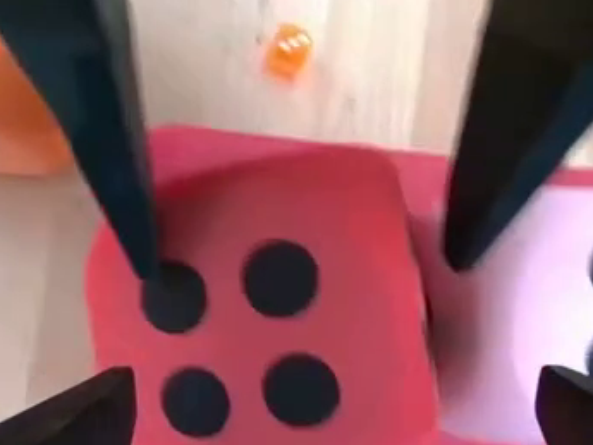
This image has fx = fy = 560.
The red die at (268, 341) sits 2 centimeters from the gripper's fingertips.
